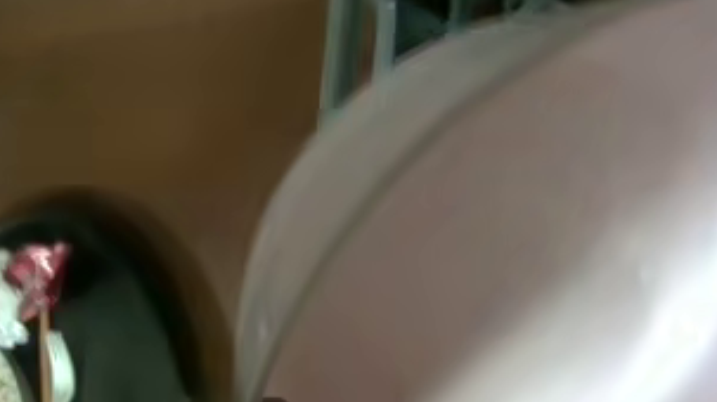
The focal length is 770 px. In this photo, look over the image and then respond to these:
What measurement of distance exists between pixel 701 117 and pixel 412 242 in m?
0.044

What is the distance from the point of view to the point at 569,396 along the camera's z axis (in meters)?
0.136

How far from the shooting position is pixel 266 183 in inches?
18.72

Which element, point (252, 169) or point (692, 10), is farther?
point (252, 169)

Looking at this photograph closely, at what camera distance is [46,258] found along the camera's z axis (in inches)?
21.78

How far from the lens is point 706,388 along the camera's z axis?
0.141 metres

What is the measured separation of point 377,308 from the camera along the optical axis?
0.378 ft

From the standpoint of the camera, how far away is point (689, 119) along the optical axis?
0.116 metres

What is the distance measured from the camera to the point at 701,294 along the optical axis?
13.5 cm

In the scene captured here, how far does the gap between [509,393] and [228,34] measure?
41.7cm

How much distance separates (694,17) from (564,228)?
0.115 ft

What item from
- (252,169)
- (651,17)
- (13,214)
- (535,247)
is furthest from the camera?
(13,214)

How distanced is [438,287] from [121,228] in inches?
18.42

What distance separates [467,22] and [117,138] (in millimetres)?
296

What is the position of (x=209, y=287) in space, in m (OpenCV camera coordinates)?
(-0.098, 0.056, 0.493)

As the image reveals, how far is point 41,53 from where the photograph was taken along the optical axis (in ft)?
2.078

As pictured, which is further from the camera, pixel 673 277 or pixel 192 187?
pixel 192 187

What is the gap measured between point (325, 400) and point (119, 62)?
506 millimetres

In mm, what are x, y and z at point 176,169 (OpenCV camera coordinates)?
(-127, -22, 521)

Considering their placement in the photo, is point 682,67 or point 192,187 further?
point 192,187

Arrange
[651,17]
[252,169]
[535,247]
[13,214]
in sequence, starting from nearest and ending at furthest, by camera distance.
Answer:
1. [651,17]
2. [535,247]
3. [252,169]
4. [13,214]

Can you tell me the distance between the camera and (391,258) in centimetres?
11.2

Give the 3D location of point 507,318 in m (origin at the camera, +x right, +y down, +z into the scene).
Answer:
(0.023, 0.018, 0.126)
